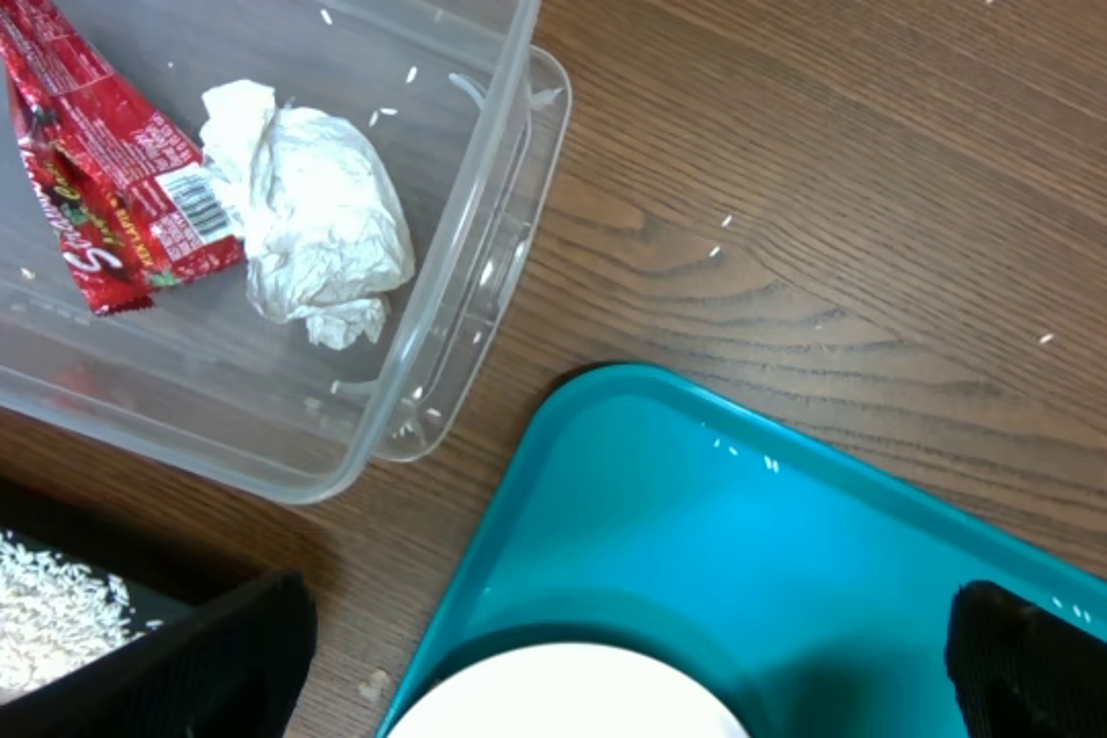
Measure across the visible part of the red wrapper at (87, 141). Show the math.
Physical span ~ 5.2 cm
Edge pixels: (27, 169), (156, 111)
Span in the image = sqrt((156 - 27)**2 + (169 - 111)**2) = 141 px
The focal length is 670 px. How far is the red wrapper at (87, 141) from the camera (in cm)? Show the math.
Depth = focal length * physical span / span in the image = 670 * 5.2 / 141 = 24.7 cm
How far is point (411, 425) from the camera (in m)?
0.30
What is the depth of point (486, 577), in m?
0.30
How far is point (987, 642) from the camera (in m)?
0.09
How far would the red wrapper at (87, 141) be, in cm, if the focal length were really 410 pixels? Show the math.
Depth = focal length * physical span / span in the image = 410 * 5.2 / 141 = 15.1 cm
